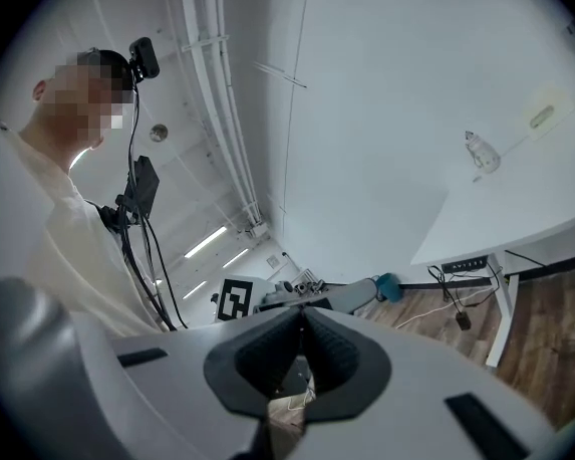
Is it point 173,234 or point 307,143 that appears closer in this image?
point 307,143

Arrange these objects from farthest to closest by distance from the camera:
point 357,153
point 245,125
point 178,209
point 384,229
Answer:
point 178,209 → point 245,125 → point 384,229 → point 357,153

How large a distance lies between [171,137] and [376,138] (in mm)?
3034

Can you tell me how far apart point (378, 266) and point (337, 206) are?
0.94 metres

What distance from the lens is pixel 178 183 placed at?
9.186 ft

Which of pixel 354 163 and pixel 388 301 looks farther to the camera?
pixel 388 301

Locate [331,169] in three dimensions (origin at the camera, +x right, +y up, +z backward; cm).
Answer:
(43.6, 61.3, -142.5)

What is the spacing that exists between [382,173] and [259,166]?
249.4 cm

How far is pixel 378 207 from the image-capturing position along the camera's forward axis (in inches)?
47.39

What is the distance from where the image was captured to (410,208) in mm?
922

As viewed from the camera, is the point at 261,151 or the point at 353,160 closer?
the point at 353,160

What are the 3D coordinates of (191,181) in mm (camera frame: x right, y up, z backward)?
(-2116, 1073, -2989)

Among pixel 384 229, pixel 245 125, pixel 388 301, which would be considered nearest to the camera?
pixel 384 229

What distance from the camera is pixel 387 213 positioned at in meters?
1.15

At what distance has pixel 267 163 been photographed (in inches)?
100.41

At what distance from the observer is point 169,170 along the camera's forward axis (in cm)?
245.6

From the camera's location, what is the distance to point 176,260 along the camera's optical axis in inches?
169.74

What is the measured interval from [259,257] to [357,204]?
5465 mm

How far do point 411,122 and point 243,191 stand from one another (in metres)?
2.93

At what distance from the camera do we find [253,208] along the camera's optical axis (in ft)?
12.66

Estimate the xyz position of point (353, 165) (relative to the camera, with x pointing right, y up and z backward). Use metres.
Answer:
(0.555, 0.557, -1.166)

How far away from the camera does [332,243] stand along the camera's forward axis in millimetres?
2428

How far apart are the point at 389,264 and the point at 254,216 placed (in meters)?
3.63
